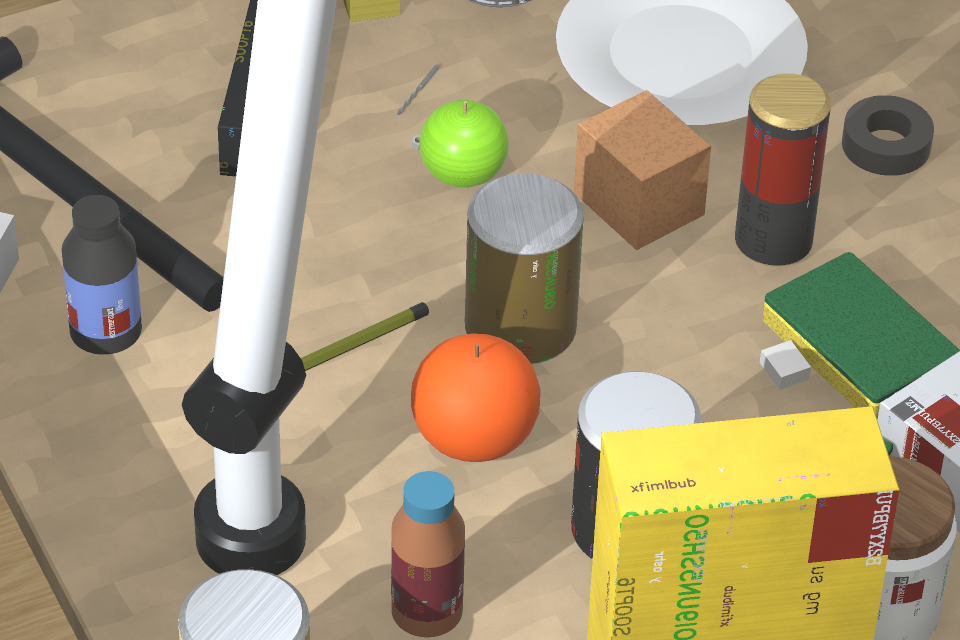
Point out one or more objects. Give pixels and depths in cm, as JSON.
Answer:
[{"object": "bottle", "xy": [101, 278], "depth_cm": 208.8}, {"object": "pencil", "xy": [365, 335], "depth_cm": 214.4}]

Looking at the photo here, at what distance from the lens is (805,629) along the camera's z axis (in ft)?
6.070

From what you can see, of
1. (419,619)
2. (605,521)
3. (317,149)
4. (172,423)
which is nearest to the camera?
(605,521)

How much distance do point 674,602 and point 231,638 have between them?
0.249 metres

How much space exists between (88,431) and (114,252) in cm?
11.6

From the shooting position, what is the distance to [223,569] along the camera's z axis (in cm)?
200.0

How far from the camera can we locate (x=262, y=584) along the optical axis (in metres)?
1.864

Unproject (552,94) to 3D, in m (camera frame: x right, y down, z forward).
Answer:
(0.052, -0.160, 2.326)

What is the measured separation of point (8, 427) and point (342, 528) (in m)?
0.231

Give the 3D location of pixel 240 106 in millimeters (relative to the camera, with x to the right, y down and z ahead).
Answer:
(-164, -146, 2241)

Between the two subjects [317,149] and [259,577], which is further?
[317,149]

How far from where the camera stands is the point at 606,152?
219.2 cm

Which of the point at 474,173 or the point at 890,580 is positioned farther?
the point at 474,173

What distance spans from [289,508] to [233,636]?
0.179 meters

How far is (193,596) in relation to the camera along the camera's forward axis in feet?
6.090

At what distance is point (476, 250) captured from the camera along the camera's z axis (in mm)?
2083

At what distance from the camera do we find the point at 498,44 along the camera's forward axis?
2.362m

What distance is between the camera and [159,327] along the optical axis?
7.075ft
